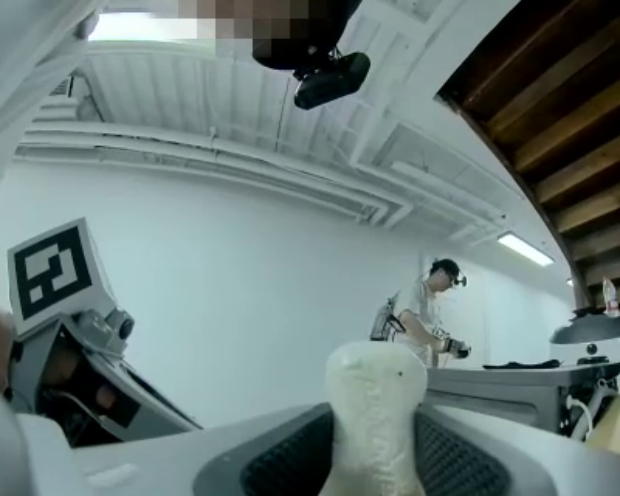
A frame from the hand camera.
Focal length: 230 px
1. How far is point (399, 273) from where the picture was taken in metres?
About 2.26 m
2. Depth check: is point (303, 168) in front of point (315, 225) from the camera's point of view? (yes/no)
Yes
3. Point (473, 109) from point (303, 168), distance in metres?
About 1.32 m
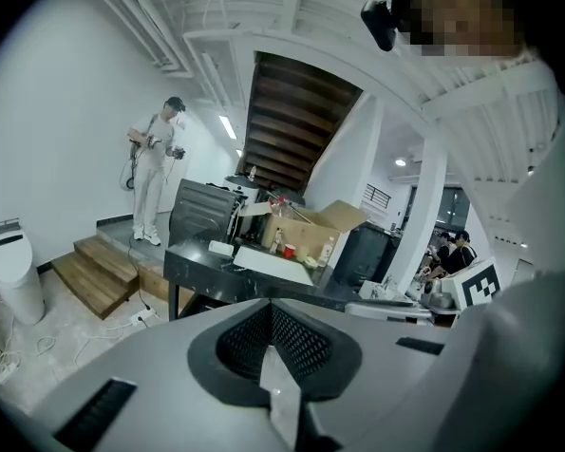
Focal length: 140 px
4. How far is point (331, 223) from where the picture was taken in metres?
About 1.24 m
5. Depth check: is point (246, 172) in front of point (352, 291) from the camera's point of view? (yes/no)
No
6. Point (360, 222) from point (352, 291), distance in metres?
About 0.52 m
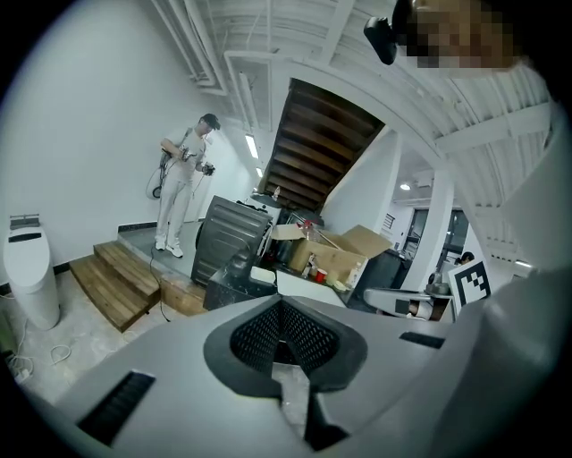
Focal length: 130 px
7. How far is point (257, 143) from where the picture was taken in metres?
About 3.46 m
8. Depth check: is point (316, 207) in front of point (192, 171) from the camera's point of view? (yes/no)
No
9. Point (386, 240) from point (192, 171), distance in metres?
About 2.15 m
